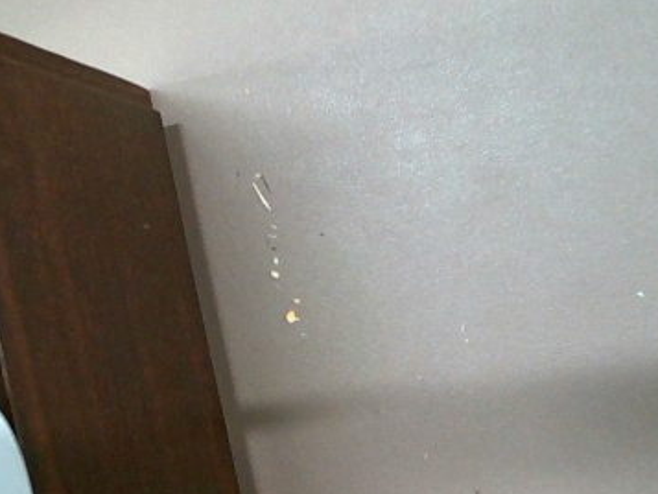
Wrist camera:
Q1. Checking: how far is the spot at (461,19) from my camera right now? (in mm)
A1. ~240 millimetres

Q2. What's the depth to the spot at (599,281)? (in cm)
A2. ~22.8 centimetres

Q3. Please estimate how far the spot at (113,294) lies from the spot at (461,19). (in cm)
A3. ~14.0 centimetres

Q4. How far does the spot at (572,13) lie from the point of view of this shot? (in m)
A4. ~0.230 metres

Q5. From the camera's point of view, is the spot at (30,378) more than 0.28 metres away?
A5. nope

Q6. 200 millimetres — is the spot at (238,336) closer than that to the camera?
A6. nope

